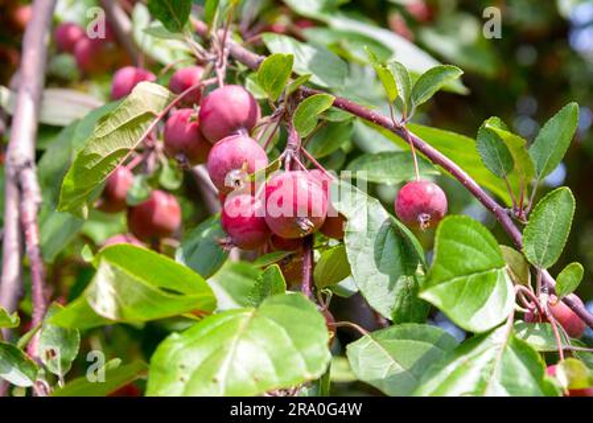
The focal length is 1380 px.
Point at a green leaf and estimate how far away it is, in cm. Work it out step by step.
Pixel: (243, 350)
Edges: (149, 374), (326, 331)
Apparent span = √((326 - 149)² + (374 - 331)²) = 182 px
Real span ≈ 6.2 cm
Distance from the camera = focal length × real span / apparent span = 1380 × 6.2 / 182 = 47.0 cm
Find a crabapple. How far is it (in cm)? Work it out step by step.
Pixel: (333, 214)
Edges: (318, 169), (337, 238)
Apparent span = √((337 - 318)² + (238 - 169)²) = 72 px
Real span ≈ 2.9 cm
Distance from the camera = focal length × real span / apparent span = 1380 × 2.9 / 72 = 55.6 cm
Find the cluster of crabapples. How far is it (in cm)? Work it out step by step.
Pixel: (235, 169)
Edges: (114, 98), (433, 225)
Apparent span = √((433 - 114)² + (225 - 98)²) = 343 px
Real span ≈ 13.7 cm
Distance from the camera = focal length × real span / apparent span = 1380 × 13.7 / 343 = 55.1 cm
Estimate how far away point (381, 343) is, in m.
0.518
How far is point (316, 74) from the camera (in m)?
0.673
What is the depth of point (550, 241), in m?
0.524
